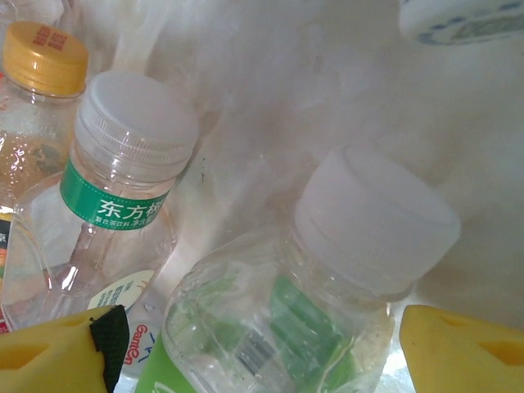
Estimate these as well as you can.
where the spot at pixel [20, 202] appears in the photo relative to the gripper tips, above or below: above
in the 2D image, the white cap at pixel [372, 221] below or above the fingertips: above
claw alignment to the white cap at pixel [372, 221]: right by 20 mm / up by 43 mm
